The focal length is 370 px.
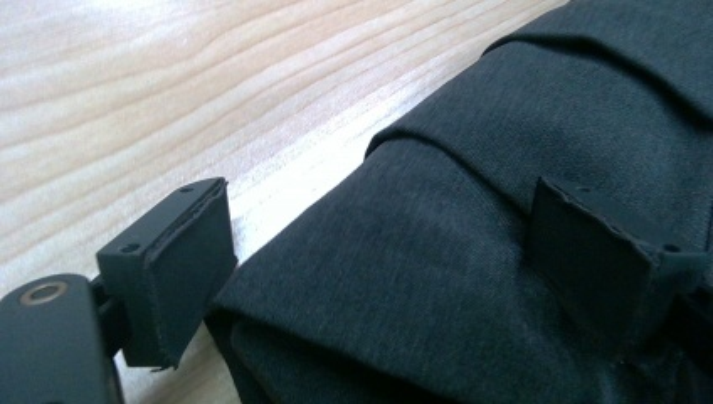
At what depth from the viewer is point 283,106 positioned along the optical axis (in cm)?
12.8

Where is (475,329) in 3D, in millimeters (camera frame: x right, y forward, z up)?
(26, 79, -28)

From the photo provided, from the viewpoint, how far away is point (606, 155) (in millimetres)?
101

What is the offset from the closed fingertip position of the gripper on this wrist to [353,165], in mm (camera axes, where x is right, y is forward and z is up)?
(-11, 13, 14)

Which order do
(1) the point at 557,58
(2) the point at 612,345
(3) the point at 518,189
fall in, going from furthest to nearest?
(1) the point at 557,58 > (3) the point at 518,189 > (2) the point at 612,345

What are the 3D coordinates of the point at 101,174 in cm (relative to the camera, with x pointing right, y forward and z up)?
(-7.4, 10.6, 0.8)

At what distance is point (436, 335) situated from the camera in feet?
0.26

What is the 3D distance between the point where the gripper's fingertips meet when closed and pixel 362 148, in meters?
0.03

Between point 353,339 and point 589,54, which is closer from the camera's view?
point 353,339

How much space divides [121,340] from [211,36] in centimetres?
11.2

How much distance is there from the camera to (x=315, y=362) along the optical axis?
0.263ft

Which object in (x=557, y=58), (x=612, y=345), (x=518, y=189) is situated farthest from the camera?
(x=557, y=58)

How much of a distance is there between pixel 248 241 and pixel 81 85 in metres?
0.07

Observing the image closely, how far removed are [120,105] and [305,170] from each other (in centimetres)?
6.2

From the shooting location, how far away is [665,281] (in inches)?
2.47

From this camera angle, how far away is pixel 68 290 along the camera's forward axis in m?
0.06

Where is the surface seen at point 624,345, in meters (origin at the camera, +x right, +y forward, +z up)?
(0.051, 0.068, -0.027)

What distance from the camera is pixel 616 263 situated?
0.07 meters

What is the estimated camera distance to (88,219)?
100 millimetres

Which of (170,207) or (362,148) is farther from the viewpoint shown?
(362,148)

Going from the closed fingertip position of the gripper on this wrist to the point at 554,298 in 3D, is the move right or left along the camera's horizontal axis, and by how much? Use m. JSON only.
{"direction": "right", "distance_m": 0.037}

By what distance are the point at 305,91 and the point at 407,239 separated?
0.07 metres

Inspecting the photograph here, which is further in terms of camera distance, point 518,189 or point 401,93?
point 401,93

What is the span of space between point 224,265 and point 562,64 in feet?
0.40

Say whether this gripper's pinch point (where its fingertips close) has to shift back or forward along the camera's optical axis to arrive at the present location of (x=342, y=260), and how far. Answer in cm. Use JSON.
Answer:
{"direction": "back", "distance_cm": 2.6}

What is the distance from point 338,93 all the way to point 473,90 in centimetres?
4.8

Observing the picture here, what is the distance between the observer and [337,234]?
8.9cm
